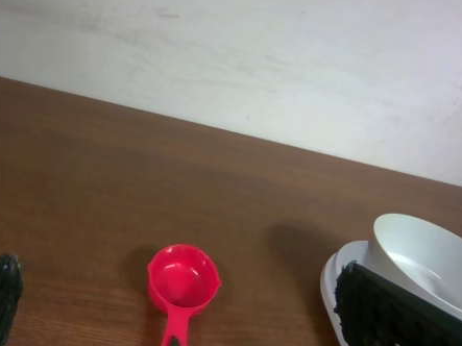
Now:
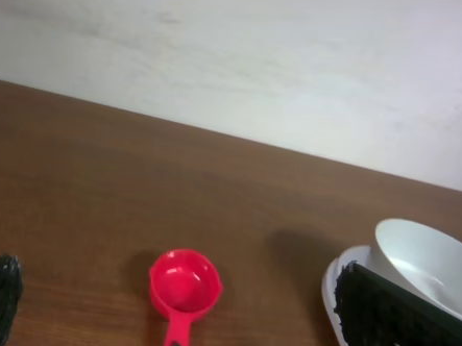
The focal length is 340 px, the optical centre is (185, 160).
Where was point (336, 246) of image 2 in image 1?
[334, 241]
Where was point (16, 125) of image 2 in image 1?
[13, 121]
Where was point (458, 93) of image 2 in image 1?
[455, 88]
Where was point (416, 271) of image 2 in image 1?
[414, 265]
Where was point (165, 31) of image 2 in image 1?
[162, 26]
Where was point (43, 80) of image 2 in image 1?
[40, 76]
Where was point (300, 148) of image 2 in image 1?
[298, 144]
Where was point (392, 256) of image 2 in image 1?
[391, 251]
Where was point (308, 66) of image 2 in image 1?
[306, 61]
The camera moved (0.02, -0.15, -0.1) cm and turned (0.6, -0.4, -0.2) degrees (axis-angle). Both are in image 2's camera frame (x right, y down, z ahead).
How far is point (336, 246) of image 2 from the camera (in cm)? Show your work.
Same point in image 1: (334, 241)
Lens distortion: small
Without the rotation = (334, 241) rotated by (-0.6, 0.4, 0.2) degrees = (337, 246)
Disparity in x = 337 - 336 = 1 px, too small to triangulate
Depth by eye: about 41.8 cm
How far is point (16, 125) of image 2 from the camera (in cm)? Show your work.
Same point in image 1: (13, 121)
Lens distortion: small
Without the rotation = (13, 121) rotated by (-0.6, 0.4, 0.2) degrees = (16, 124)
Disparity in y = 124 - 125 = -1 px, too small to triangulate
Depth by eye: about 47.5 cm
